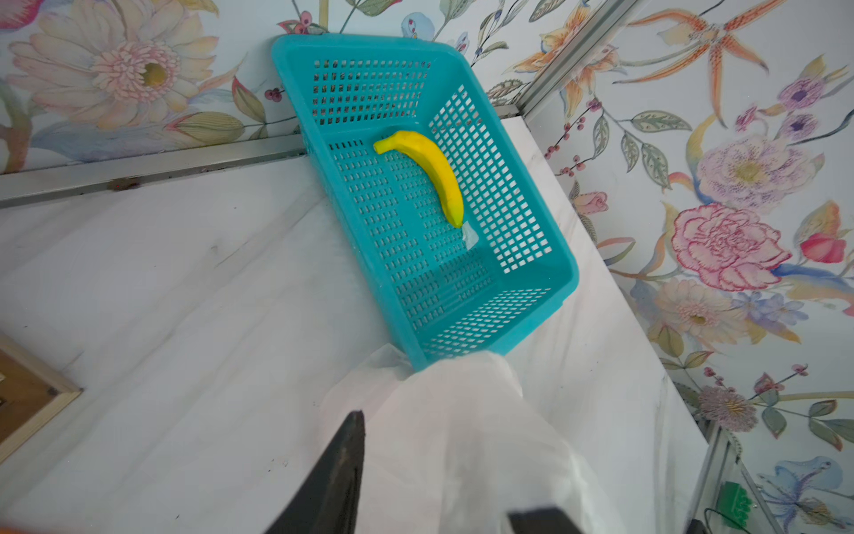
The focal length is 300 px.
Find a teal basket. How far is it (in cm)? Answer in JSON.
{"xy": [464, 301], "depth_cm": 41.4}
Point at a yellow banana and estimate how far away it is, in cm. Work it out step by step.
Location: (410, 143)
Endpoints: (392, 135), (463, 204)
Size in pixels = √((463 − 392)² + (204 − 135)²) = 99 px
Real size ≈ 13.5 cm
Depth = focal length × real size ÷ size in pixels = 300 × 13.5 ÷ 99 = 40.9 cm
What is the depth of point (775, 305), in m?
0.489
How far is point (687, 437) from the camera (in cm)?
54.4
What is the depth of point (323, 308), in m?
0.329
